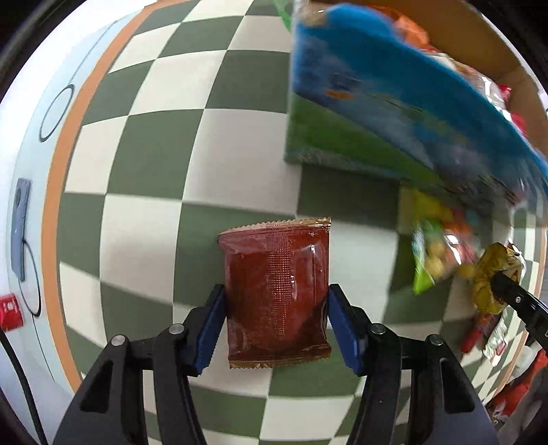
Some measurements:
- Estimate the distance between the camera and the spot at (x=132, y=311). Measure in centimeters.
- 16.5 cm
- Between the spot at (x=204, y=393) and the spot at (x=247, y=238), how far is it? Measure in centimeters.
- 19.1 cm
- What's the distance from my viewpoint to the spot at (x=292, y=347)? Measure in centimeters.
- 10.3 cm
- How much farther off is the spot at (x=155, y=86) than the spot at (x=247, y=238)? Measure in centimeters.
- 6.1 cm
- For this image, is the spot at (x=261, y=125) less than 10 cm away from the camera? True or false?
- false
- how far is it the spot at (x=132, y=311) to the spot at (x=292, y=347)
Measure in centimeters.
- 16.9 cm
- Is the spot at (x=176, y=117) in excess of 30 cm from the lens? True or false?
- false
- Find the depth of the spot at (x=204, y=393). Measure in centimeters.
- 16.5 cm
